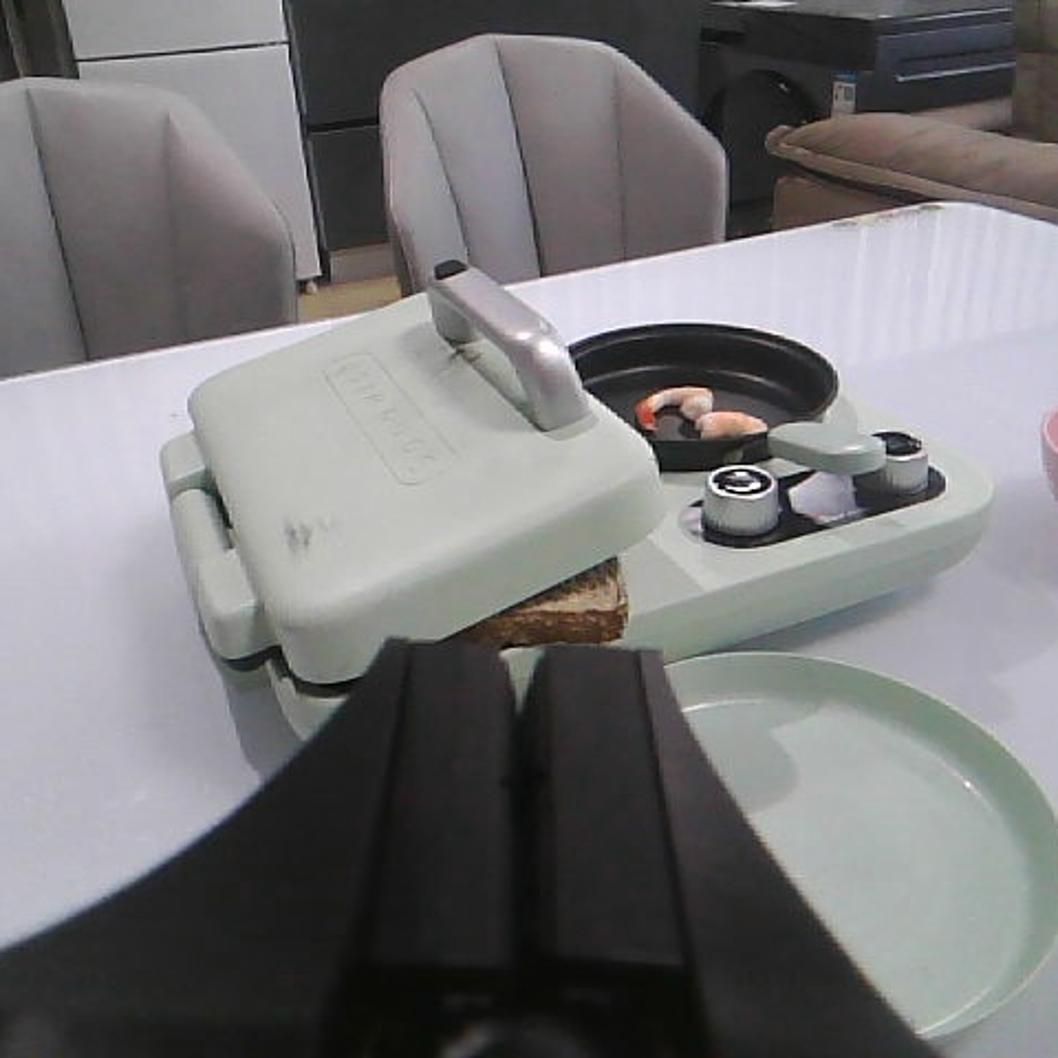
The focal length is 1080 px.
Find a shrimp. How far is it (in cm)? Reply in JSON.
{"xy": [691, 397], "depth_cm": 60.5}
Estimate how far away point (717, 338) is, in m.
0.663
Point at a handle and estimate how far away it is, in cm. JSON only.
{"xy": [470, 307], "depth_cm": 48.4}
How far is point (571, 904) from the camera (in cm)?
7.5
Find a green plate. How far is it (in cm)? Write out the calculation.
Location: (915, 836)
Edge pixels: (782, 655), (1027, 981)
Apparent span = sqrt((1027 - 782)^2 + (981 - 655)^2) = 408 px
Real span ≈ 15.8 cm
Distance from the camera = focal length * real span / apparent span = 1080 * 15.8 / 408 = 41.8 cm
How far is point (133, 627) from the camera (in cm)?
55.6
